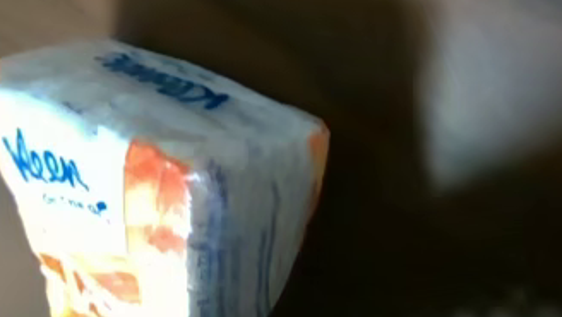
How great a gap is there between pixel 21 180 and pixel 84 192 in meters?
0.021

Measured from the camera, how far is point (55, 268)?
0.322ft

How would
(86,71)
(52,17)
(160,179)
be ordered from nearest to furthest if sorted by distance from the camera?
(160,179), (86,71), (52,17)

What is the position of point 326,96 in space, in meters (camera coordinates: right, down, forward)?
(0.006, -0.008, 0.077)

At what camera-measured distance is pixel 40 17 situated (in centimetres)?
11.4

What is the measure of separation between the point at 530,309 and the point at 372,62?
0.034 metres

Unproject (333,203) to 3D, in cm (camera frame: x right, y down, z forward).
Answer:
(0.7, 0.6, 8.3)

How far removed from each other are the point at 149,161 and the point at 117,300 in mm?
34

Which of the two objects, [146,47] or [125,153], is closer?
[125,153]

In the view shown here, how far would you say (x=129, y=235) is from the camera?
0.072 m

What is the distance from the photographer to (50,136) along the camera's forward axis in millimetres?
78

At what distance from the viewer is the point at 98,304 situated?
0.308ft

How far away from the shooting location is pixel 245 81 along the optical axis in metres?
0.085

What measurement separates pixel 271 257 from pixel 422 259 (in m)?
0.020

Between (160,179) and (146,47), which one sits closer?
(160,179)

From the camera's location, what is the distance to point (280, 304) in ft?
0.319

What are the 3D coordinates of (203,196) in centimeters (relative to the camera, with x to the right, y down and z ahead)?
(-0.9, 0.4, 6.1)

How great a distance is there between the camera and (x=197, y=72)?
8.7cm

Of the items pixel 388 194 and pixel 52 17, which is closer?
pixel 388 194

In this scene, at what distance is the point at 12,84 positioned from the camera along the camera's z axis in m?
0.084

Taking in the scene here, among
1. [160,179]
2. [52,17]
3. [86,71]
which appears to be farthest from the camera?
[52,17]

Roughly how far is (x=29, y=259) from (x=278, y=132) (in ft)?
0.425
